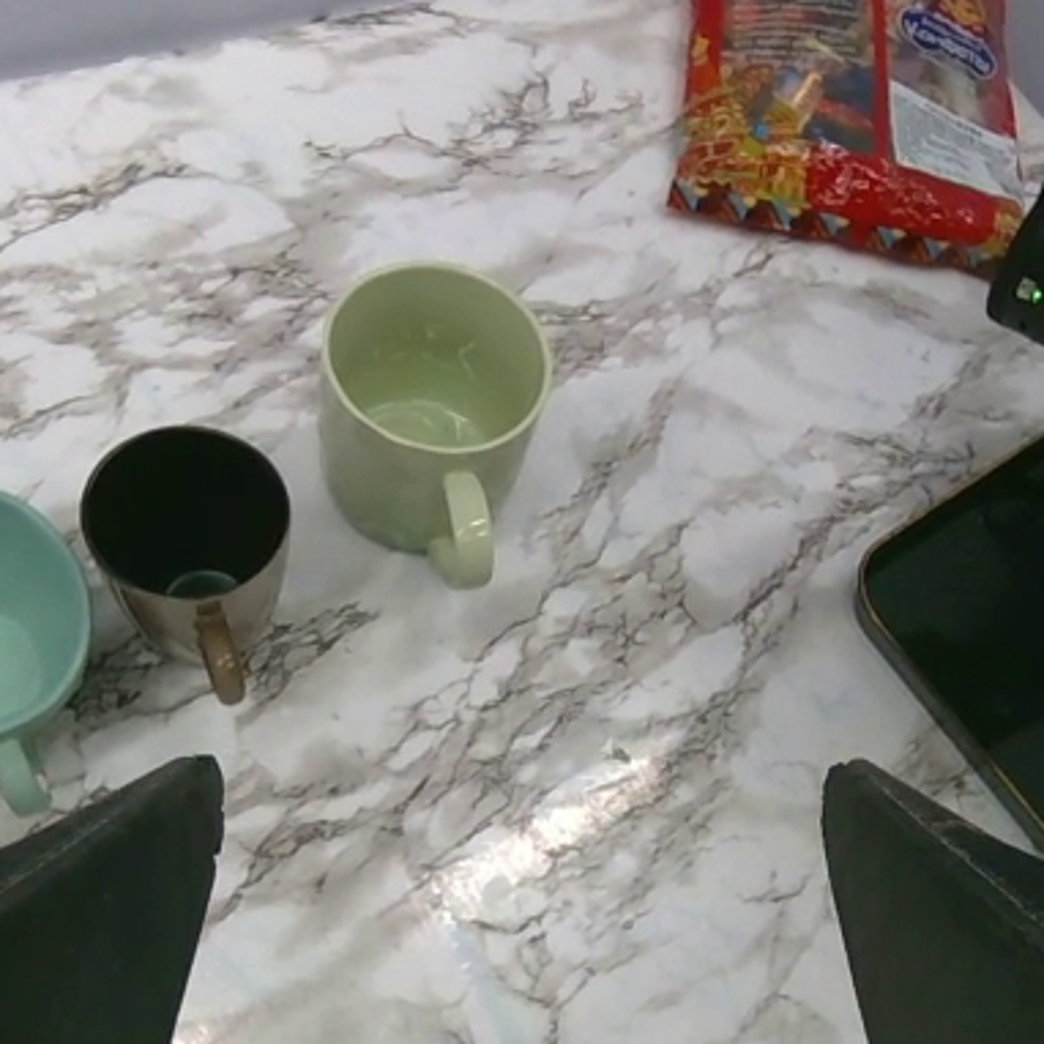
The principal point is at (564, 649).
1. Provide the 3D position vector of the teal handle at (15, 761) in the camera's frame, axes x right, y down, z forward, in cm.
-17.8, 3.6, 34.4
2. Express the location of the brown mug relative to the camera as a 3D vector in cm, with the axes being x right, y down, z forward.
-14.2, -5.1, 39.8
